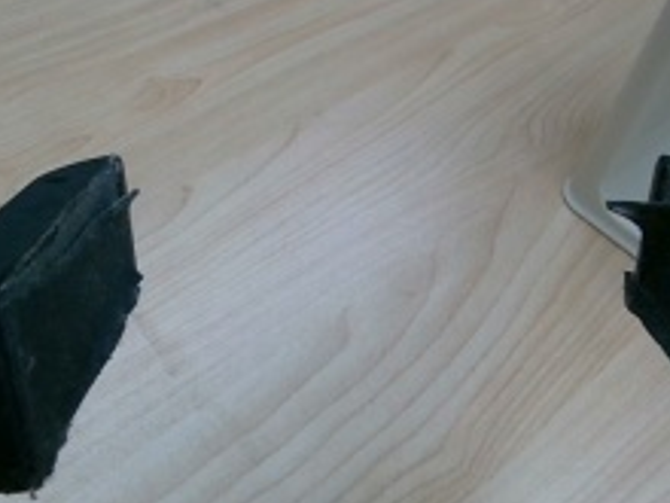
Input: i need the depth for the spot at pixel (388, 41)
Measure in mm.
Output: 386
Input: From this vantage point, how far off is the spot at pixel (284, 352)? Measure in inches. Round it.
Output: 10
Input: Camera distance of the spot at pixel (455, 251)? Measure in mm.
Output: 298
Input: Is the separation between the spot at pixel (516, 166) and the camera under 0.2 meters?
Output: No.
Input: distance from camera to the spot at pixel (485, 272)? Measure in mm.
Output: 292
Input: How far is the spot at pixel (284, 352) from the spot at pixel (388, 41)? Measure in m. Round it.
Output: 0.21
